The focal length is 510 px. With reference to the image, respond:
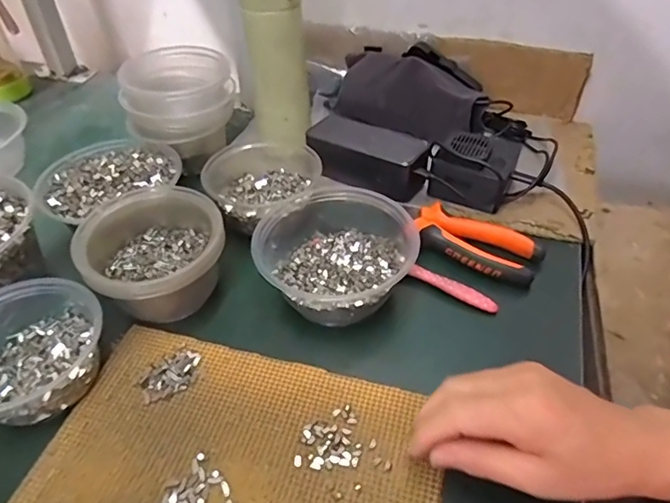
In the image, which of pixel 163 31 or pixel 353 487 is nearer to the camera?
pixel 353 487

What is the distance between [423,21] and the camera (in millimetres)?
665

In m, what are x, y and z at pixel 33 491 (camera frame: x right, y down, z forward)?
(-0.197, 0.157, 0.332)

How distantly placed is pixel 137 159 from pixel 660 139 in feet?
2.055

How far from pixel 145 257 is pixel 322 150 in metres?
0.212

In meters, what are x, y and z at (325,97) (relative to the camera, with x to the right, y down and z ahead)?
(-0.013, -0.200, 0.657)

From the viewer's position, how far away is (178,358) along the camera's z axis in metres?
0.392

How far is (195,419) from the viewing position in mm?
364

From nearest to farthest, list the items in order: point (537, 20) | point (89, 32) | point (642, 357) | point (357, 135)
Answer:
point (642, 357)
point (357, 135)
point (537, 20)
point (89, 32)

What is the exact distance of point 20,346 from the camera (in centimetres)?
39.8

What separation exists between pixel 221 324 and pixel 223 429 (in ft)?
0.360

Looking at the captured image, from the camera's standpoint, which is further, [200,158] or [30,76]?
[30,76]

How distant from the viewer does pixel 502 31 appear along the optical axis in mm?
631

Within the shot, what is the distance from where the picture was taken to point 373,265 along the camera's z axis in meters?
0.456

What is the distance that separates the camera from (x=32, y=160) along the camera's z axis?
2.025 feet

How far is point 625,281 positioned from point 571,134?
21.7 cm

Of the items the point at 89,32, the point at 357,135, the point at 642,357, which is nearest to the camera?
the point at 642,357

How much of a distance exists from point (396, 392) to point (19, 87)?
685 millimetres

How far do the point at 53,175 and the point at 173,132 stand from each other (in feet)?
0.405

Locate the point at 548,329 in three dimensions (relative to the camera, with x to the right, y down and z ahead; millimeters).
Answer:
(220, 80, 522)

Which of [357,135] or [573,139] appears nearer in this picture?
[357,135]

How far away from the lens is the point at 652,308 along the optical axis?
0.456m

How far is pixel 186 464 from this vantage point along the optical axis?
340 mm
